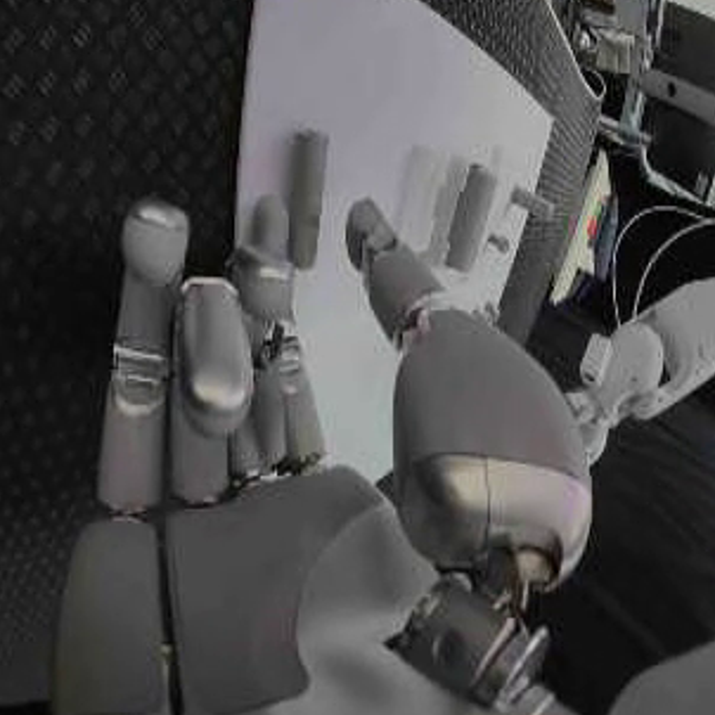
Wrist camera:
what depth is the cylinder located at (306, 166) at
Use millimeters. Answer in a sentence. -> The image puts the cylinder located at (306, 166) at a depth of 115 mm.
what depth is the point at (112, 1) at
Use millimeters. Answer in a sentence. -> The image puts the point at (112, 1) at a depth of 52 mm.
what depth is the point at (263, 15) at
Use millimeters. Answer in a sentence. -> The image puts the point at (263, 15) at a depth of 84 mm.
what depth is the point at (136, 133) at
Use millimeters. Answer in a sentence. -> The image puts the point at (136, 133) at a depth of 81 mm.
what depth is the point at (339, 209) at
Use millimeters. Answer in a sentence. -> The image puts the point at (339, 209) at a depth of 156 mm.
